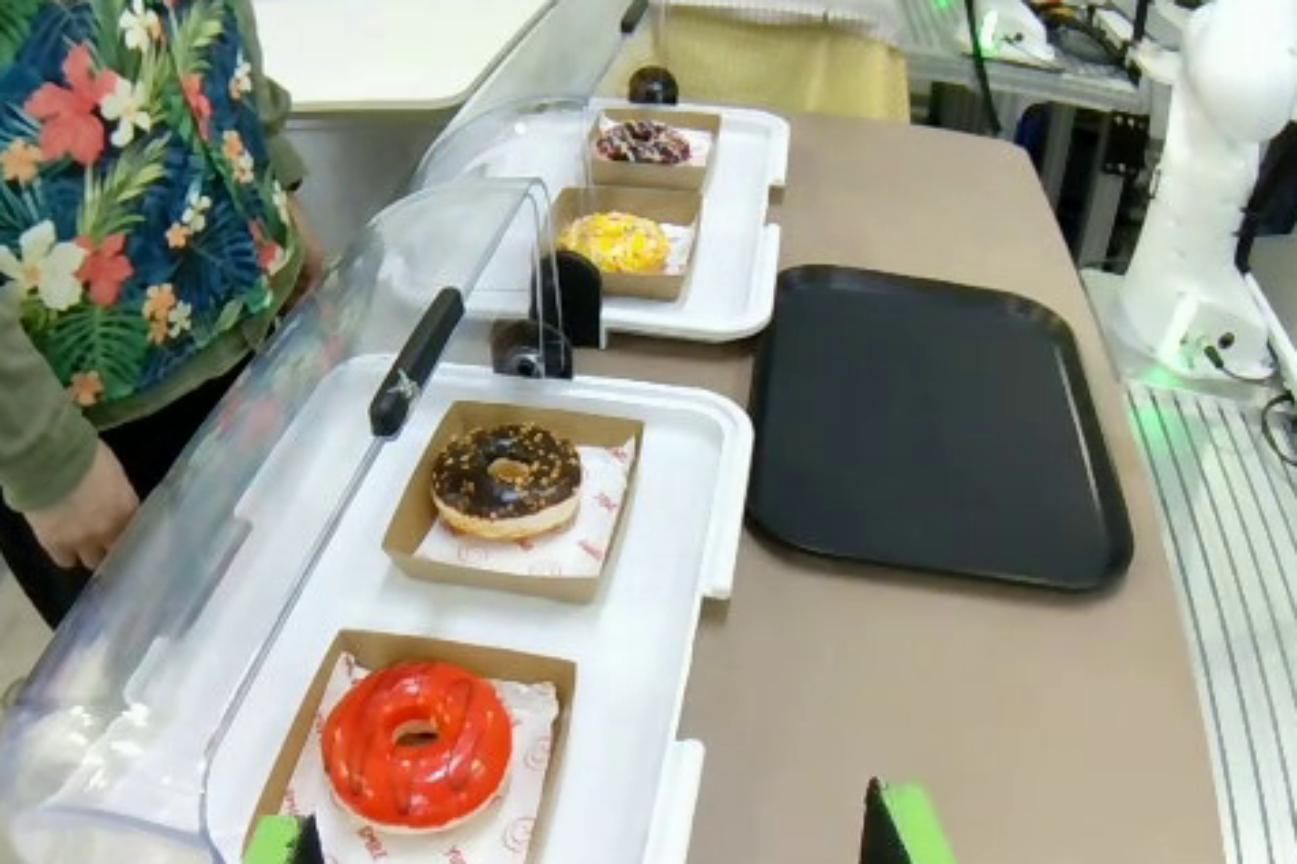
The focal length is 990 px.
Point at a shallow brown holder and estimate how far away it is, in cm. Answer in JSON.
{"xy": [587, 429], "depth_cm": 64.5}
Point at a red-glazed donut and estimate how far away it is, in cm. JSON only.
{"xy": [418, 739], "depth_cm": 47.0}
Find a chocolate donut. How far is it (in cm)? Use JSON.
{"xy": [508, 481], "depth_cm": 60.0}
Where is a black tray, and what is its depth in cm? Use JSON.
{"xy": [927, 426], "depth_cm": 65.7}
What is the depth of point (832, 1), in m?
1.576
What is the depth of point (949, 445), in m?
0.644
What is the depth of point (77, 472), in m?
0.636
